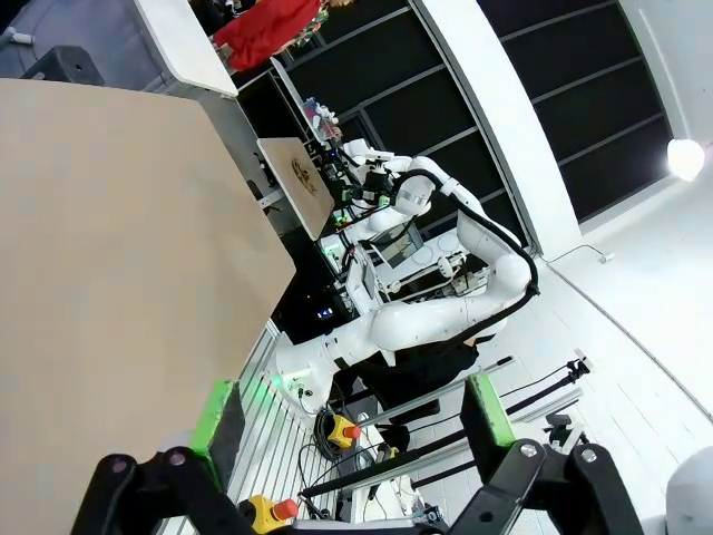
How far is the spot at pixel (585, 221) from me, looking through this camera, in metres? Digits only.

4.54

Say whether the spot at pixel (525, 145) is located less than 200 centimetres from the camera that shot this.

No.

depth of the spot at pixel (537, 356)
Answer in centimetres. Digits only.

310

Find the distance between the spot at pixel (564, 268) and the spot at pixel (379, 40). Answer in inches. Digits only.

131

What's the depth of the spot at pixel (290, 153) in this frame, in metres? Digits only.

2.32

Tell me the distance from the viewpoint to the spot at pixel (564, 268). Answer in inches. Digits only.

161

